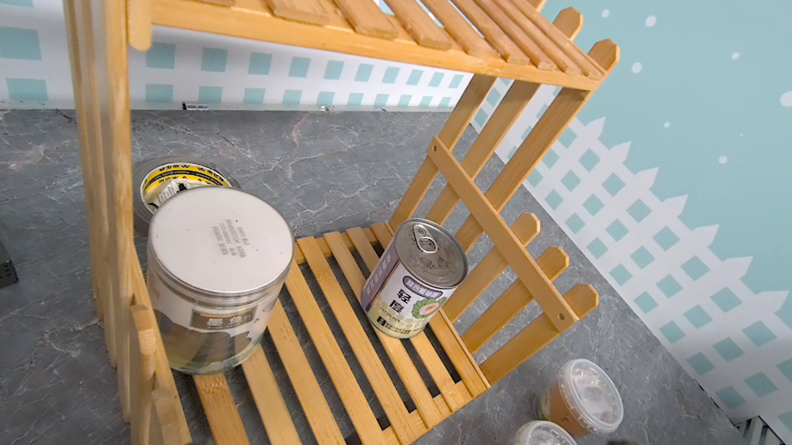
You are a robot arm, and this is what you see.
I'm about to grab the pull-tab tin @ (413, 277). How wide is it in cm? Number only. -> 6.9
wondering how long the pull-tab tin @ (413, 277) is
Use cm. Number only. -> 11.0
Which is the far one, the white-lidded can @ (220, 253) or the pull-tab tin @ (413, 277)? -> pull-tab tin
